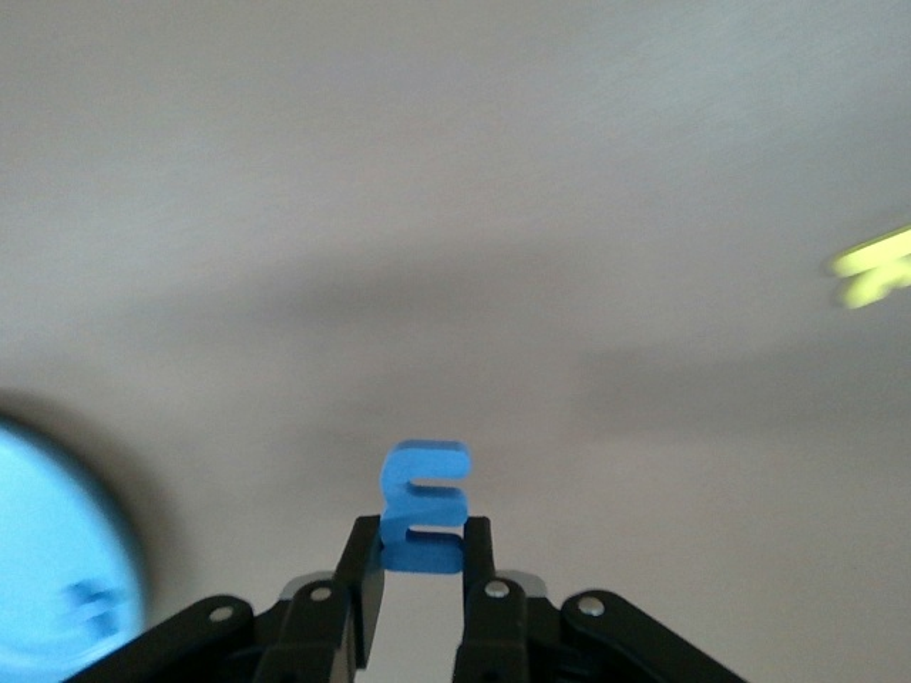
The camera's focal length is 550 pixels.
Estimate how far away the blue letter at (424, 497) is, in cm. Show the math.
True size: about 3.6 cm
Opposite edges: (421, 572), (427, 441)
Apparent size = sqrt((427 - 421)^2 + (572 - 441)^2) = 131 px
Distance from the camera = focal length * true size / apparent size = 550 * 3.6 / 131 = 15.1 cm
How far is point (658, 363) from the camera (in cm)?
23.6
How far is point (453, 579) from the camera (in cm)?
27.8
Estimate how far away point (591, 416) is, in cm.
24.6
